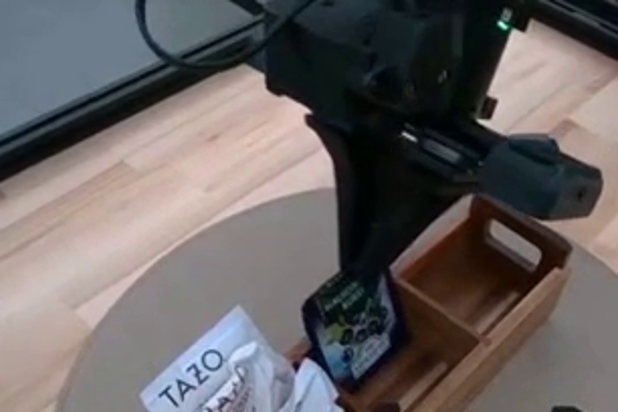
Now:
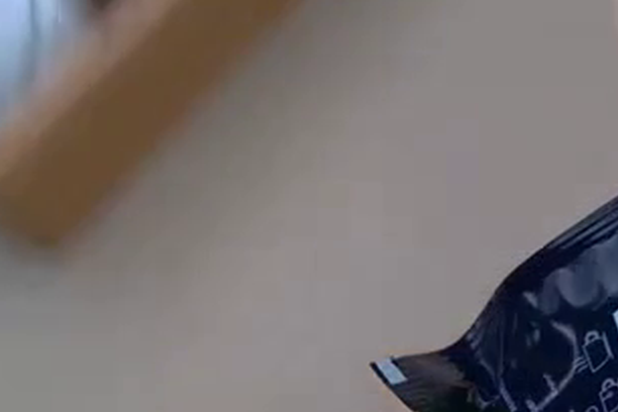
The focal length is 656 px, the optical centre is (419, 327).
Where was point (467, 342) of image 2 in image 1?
moved
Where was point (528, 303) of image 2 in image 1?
moved
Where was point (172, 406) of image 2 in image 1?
out of view
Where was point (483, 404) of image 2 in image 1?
on the gripper
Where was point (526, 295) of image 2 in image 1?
moved
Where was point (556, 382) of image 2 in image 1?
moved
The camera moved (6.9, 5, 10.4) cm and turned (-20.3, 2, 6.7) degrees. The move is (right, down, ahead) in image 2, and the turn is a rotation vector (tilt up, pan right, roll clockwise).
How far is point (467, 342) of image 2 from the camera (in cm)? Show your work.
Same point in image 1: it moved, so can't triangulate
Depth ≈ 10.8 cm
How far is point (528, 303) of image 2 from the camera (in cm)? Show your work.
Same point in image 1: it moved, so can't triangulate
Depth ≈ 11.0 cm
